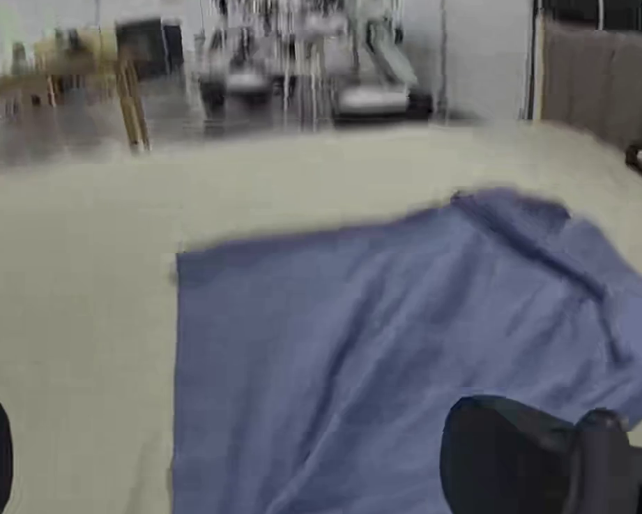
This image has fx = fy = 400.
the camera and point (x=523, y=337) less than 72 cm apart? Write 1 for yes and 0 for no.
1

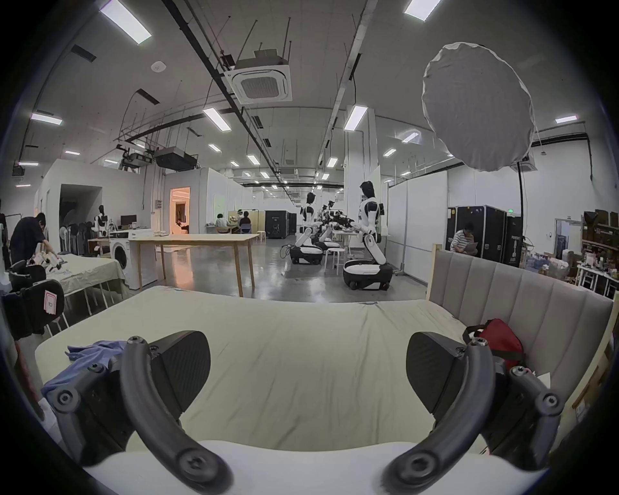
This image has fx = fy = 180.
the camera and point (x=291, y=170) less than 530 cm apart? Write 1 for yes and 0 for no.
0

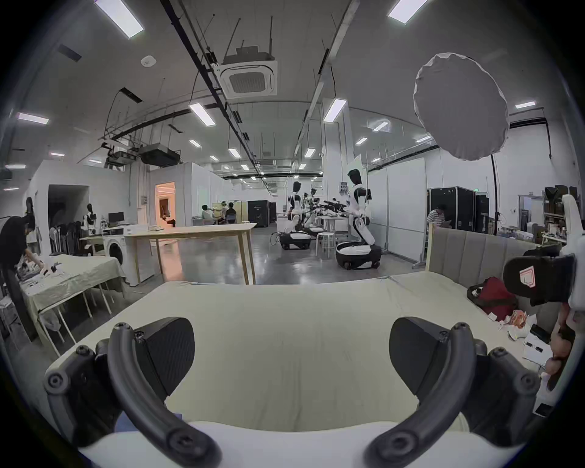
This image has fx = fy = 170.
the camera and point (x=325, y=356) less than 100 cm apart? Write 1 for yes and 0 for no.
1

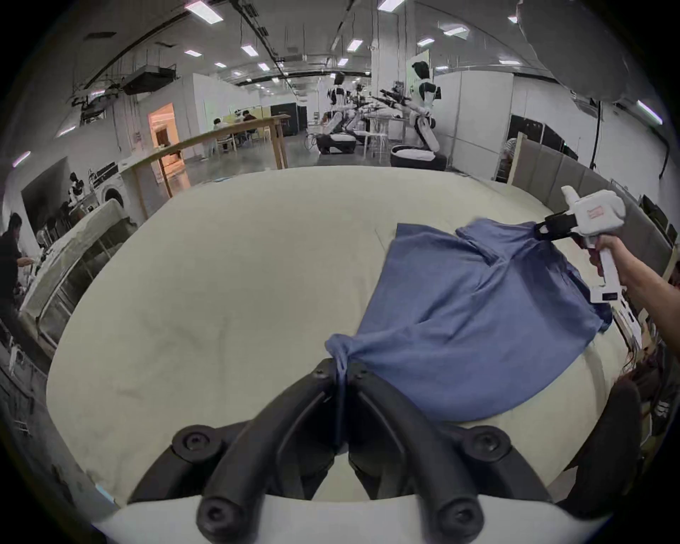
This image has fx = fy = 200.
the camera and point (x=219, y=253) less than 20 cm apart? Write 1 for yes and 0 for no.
0

